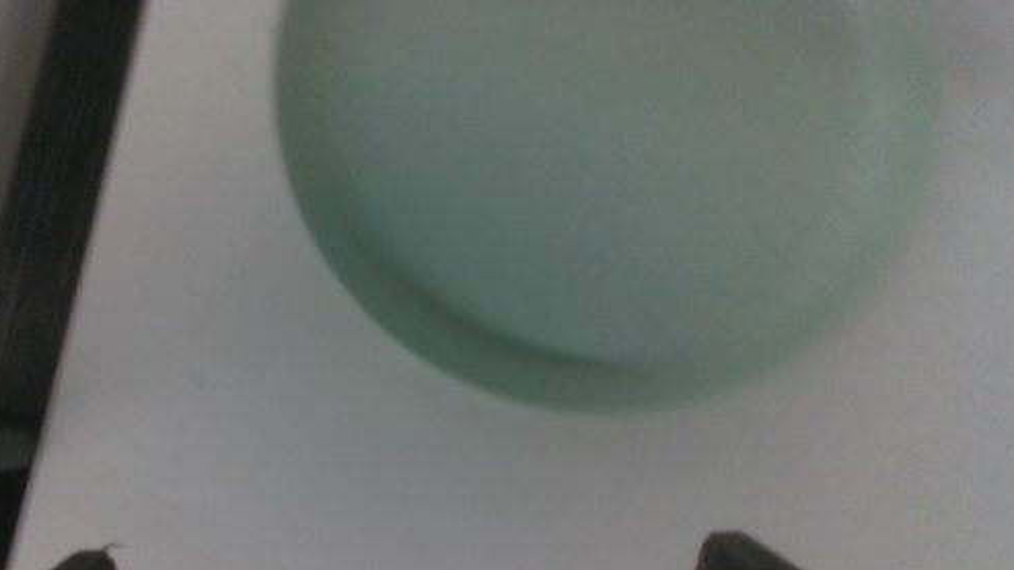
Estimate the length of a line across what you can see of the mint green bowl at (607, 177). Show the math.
Actual span ≈ 17.9 cm
Opposite edges: (299, 204), (914, 204)
Span in the image = 914 - 299 = 615 px
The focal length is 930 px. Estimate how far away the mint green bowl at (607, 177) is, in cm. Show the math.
Distance from the camera = focal length × actual span / span in the image = 930 × 17.9 / 615 = 27.1 cm
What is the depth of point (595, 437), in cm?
27.4
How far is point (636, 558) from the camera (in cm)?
27.1
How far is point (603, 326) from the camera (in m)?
0.28
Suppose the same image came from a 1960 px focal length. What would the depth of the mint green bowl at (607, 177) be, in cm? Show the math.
Distance from the camera = focal length × actual span / span in the image = 1960 × 17.9 / 615 = 57.0 cm
